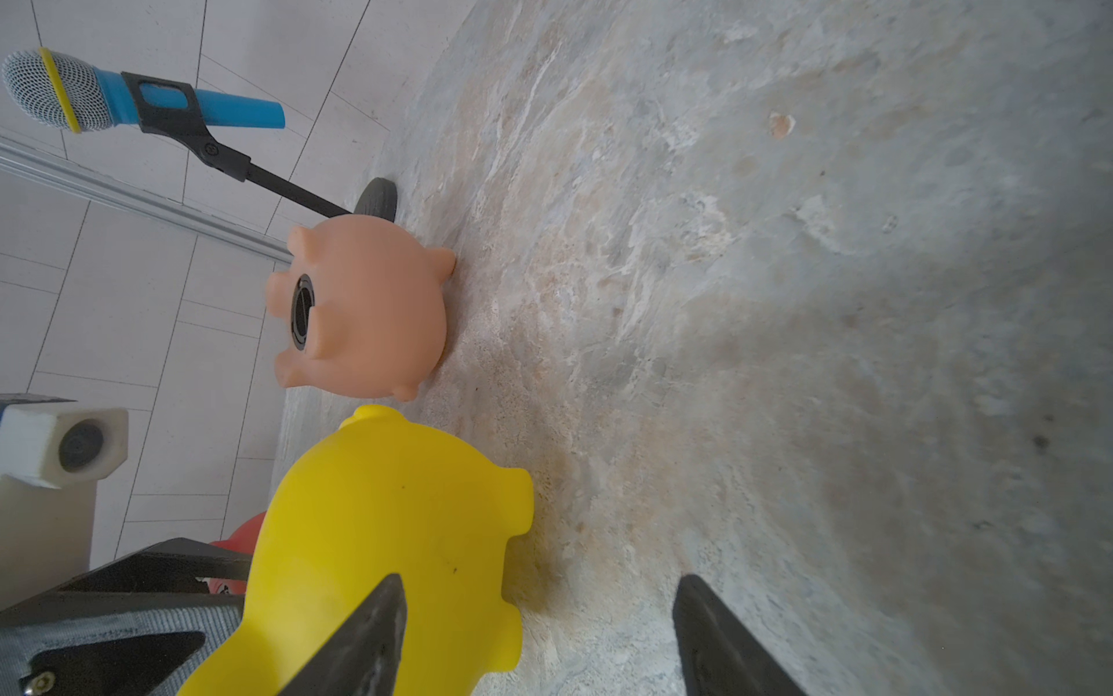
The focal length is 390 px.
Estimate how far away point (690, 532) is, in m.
0.142
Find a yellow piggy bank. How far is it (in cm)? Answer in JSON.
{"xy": [392, 499], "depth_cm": 14.3}
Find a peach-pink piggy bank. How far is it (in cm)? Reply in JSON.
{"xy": [357, 296], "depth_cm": 22.9}
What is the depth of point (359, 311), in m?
0.229
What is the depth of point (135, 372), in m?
0.655
